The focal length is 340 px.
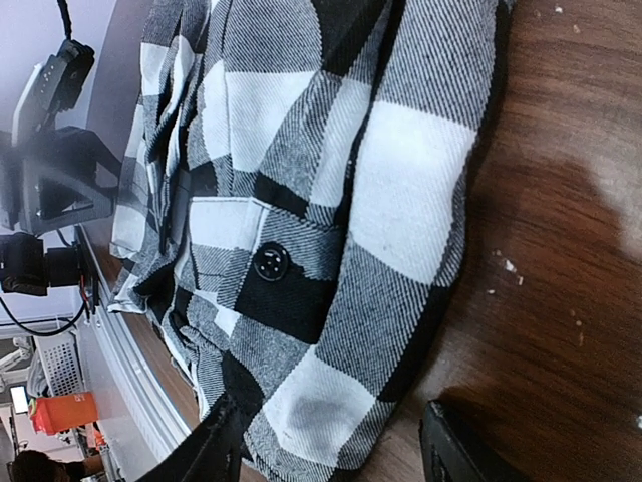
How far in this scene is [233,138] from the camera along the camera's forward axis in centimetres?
11.8

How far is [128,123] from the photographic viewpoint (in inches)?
11.23

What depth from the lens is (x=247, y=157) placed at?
0.118m

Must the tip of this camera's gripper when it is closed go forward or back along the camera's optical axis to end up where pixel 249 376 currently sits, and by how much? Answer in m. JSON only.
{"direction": "forward", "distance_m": 0.033}

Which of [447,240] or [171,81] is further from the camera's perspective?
[171,81]

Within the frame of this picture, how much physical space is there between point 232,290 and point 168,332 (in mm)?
100

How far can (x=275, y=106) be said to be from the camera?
0.114 meters

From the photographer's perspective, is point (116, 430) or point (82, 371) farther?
point (82, 371)

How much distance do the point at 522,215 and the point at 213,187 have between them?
108 mm

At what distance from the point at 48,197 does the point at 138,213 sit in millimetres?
76

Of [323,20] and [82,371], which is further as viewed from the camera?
[82,371]

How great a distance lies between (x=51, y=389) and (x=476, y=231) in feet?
3.171

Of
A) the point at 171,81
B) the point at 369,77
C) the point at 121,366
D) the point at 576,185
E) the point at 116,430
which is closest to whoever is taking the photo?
the point at 576,185

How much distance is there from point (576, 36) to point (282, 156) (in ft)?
0.302

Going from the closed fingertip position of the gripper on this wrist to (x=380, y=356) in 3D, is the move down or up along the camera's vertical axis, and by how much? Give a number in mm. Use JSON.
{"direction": "up", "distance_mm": 22}

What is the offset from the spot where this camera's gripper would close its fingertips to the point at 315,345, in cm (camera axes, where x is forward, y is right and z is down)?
(1.0, -0.5, -2.1)

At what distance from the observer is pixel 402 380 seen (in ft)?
0.301

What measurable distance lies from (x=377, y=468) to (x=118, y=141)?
0.373m

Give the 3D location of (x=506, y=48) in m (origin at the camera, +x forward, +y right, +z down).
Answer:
(0.073, 0.049, -0.051)

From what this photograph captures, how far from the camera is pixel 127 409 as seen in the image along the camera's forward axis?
1.123 feet

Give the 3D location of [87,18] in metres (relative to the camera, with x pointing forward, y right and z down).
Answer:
(0.431, -0.444, -0.410)

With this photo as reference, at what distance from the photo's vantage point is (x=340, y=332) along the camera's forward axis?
9.5cm

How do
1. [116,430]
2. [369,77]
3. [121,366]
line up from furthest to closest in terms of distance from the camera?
[116,430], [121,366], [369,77]

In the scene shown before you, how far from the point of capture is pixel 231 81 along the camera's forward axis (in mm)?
112

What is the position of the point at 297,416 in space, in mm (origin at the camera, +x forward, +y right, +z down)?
(105, -10, 60)

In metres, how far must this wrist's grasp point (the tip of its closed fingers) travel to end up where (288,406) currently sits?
0.021

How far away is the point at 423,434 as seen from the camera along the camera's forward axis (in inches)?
3.57
